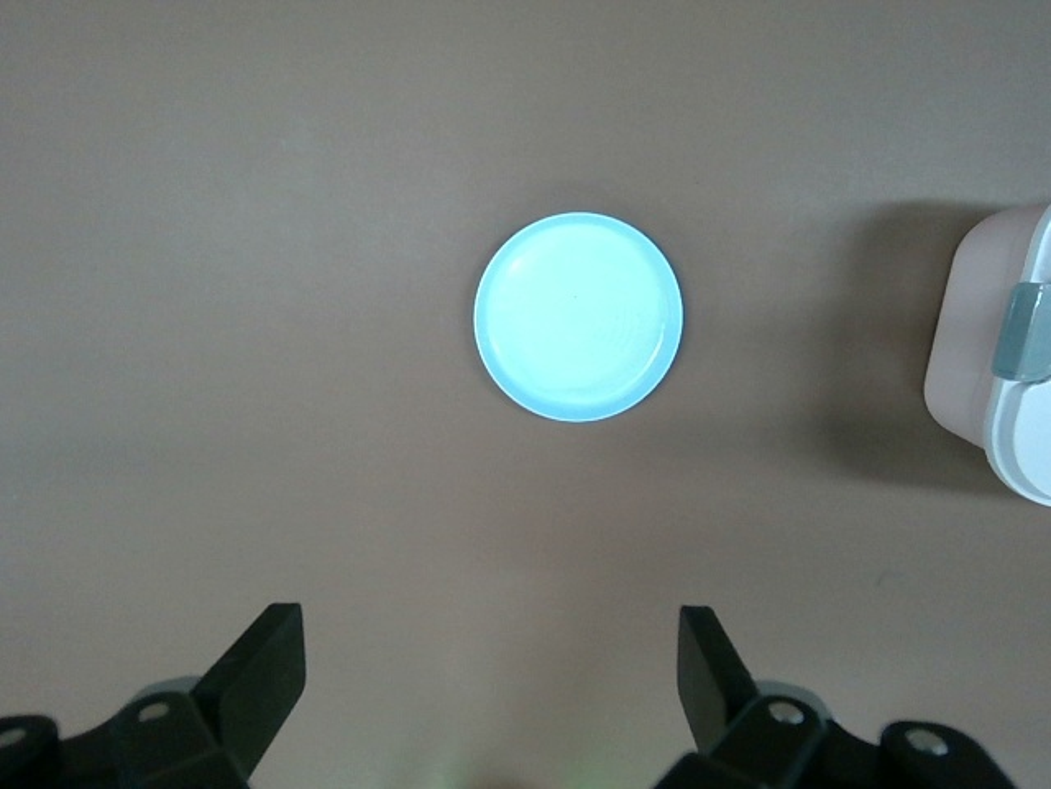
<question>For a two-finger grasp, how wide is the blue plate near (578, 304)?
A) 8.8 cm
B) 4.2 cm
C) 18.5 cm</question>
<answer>C</answer>
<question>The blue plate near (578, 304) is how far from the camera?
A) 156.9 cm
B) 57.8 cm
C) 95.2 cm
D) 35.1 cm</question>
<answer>B</answer>
